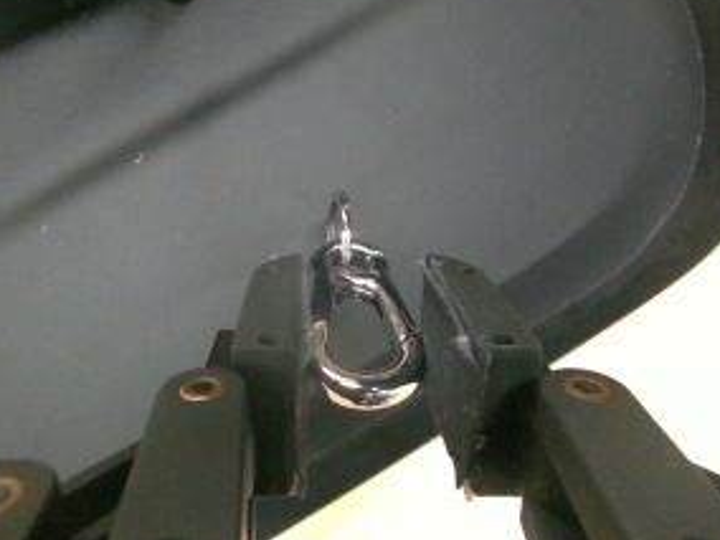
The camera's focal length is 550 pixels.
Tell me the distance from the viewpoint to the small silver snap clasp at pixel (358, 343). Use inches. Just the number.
6.4
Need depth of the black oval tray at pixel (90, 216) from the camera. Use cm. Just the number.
14.9
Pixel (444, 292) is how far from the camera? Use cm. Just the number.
9.6
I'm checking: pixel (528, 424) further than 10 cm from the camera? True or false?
false
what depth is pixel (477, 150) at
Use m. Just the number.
0.172
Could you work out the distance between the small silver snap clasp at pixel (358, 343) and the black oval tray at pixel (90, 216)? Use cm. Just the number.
8.5
